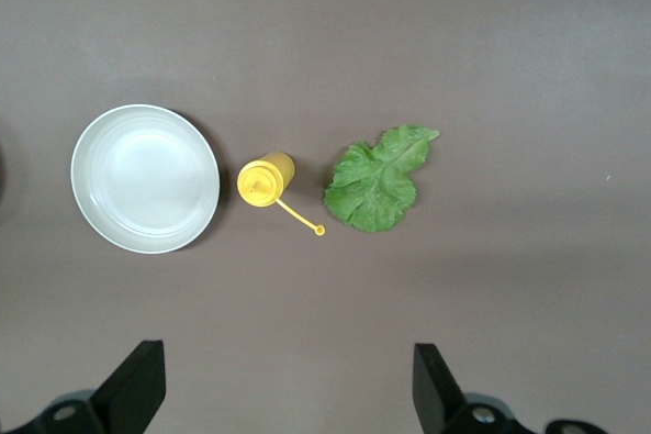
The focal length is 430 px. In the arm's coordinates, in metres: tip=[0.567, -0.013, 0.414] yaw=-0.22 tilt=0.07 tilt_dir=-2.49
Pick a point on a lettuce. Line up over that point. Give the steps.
Lettuce: at (379, 180)
Going straight down, the gripper lands at: (323, 190)
Offset right in the image ~ 0.074 m
Offset up in the image ~ 0.014 m
Image right, in the arm's axes = (cos(yaw), sin(yaw)) = (cos(-0.22), sin(-0.22)) = (0.976, -0.218)
Image up, in the arm's axes = (-sin(yaw), cos(yaw)) = (0.218, 0.976)
Move = offset right * image right + offset up * image up = 0.074 * (0.976, -0.218) + 0.014 * (0.218, 0.976) = (0.075, -0.002) m
New position = tip + move = (0.567, -0.013) + (0.075, -0.002) = (0.642, -0.015) m
Length of the move = sqrt(0.075**2 + (-0.002)**2) = 0.075 m
Already lined up (within 0.02 m)? 0.075 >= 0.02, so no
